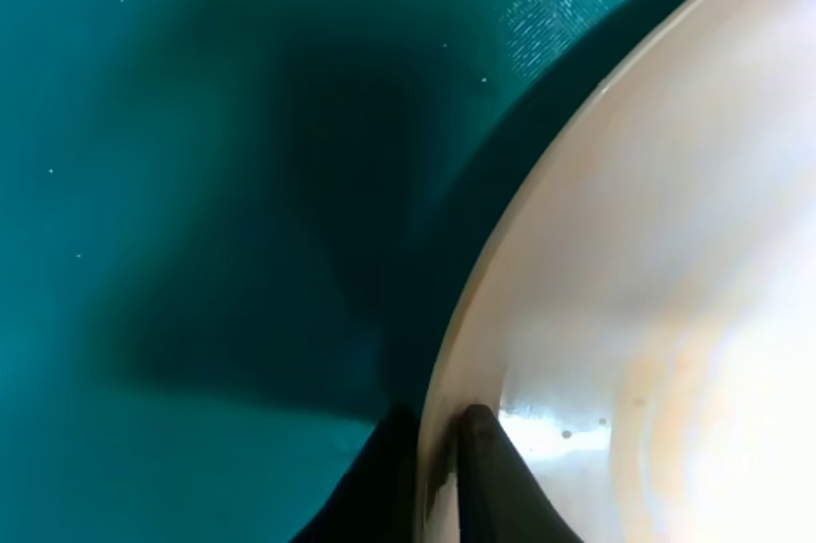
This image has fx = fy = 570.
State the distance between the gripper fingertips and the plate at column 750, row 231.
6.0 centimetres
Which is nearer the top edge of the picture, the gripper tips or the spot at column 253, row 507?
the gripper tips
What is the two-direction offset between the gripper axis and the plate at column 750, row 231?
4.9 centimetres to the right and 3.4 centimetres up
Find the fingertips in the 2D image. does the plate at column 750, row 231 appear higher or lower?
higher
